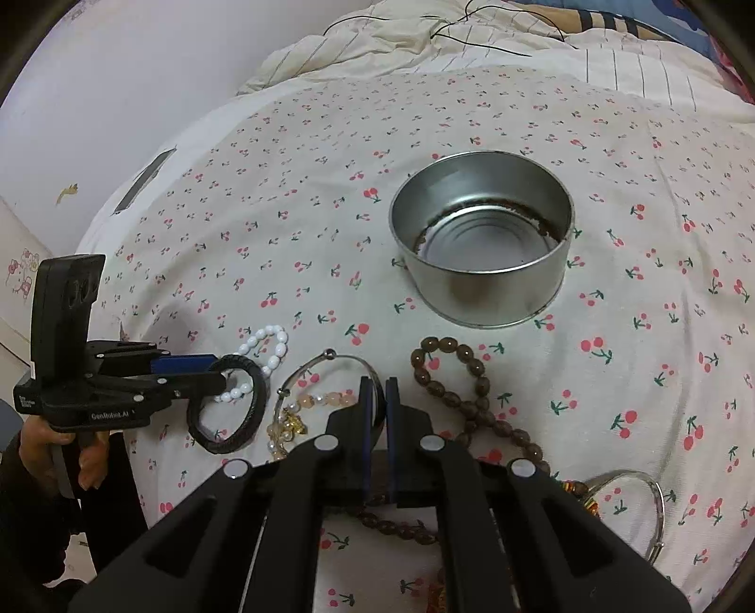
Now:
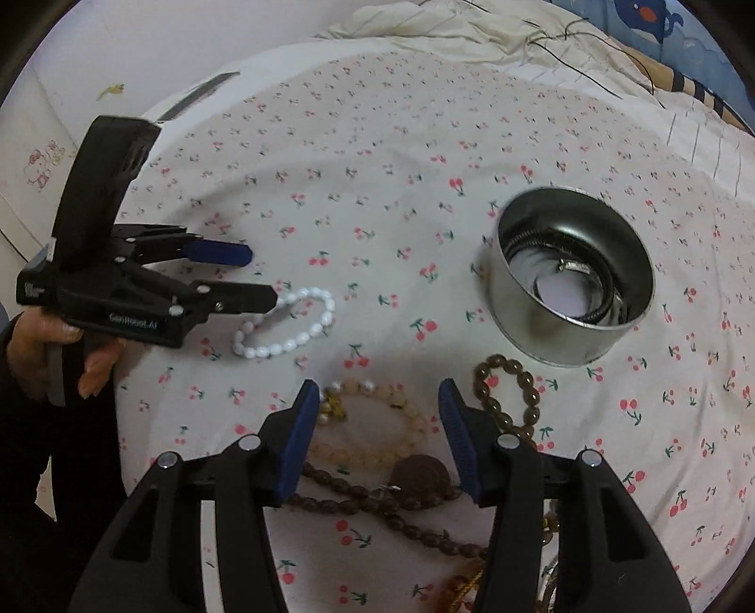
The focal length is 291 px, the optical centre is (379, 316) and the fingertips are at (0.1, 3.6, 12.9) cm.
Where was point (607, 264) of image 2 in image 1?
[530, 211]
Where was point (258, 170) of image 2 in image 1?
[206, 235]
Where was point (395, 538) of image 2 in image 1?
[372, 535]
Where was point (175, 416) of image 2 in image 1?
[176, 465]
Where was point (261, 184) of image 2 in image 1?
[210, 247]
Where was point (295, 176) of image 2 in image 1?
[236, 232]
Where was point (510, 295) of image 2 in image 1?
[426, 276]
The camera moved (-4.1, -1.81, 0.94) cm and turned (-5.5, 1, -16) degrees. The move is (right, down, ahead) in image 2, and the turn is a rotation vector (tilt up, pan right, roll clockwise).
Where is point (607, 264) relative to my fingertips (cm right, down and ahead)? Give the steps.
In image 1: (530, 211)
Lens distortion: too large to triangulate
Depth by eye ≈ 14.5 cm
Right of the camera ≈ 15.0 cm
Down from the camera ≈ -3.4 cm
From the fingertips = (right, down, depth) - fingertips = (15.0, -3.4, 14.5) - (0.1, 3.6, 12.9) = (14.9, -7.0, 1.6) cm
If I closed now, would that point be between the fingertips? no
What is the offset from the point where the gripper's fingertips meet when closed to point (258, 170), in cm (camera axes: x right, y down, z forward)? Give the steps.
In image 1: (206, 235)
Lens distortion: too large to triangulate
Depth by eye ≈ 24.7 cm
Right of the camera ≈ -12.1 cm
Down from the camera ≈ -14.6 cm
From the fingertips = (right, down, depth) - fingertips = (-12.1, -14.6, 24.7) - (0.1, 3.6, 12.9) = (-12.2, -18.2, 11.8) cm
If I closed now, would that point be between the fingertips? no
